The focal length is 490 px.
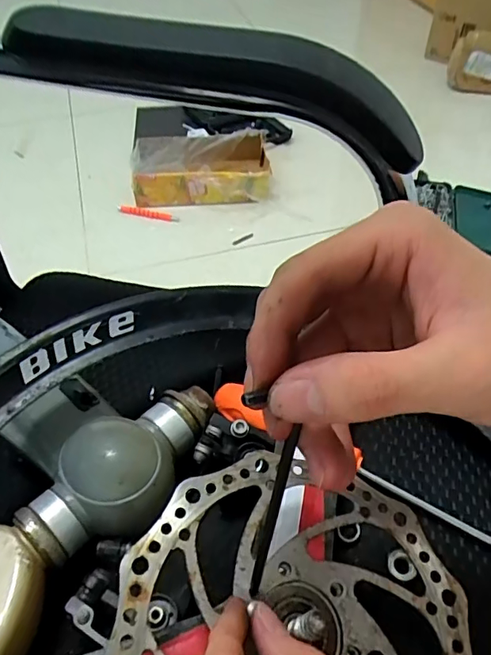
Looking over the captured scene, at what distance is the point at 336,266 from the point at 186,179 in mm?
1110

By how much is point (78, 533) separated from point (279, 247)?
979 mm

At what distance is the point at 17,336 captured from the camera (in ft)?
1.28

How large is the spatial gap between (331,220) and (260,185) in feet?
0.65

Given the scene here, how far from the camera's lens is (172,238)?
4.134 feet

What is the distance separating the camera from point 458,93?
5.463 ft

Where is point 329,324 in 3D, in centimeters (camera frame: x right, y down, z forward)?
(3.2, -0.1, 18.9)

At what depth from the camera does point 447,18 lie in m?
2.05

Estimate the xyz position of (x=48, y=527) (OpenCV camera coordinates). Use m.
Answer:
(-0.107, 0.109, 0.270)

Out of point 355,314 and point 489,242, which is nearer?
point 355,314

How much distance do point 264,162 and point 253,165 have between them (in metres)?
0.03

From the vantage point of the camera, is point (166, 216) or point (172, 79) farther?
point (166, 216)

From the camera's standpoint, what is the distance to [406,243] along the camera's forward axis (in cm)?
16.1

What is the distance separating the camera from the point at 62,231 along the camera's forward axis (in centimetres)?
130.0

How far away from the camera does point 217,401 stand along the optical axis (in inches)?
13.46

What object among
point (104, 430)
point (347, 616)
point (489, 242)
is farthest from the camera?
point (489, 242)

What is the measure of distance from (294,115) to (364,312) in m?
0.18

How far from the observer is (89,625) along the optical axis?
10.06 inches

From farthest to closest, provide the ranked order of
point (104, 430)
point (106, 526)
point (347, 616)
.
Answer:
point (104, 430), point (106, 526), point (347, 616)

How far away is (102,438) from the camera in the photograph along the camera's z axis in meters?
0.30

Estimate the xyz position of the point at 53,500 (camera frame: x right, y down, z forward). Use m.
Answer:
(-0.108, 0.098, 0.279)

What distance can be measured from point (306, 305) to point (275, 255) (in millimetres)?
1035

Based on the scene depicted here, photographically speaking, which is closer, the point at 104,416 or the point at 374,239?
the point at 374,239
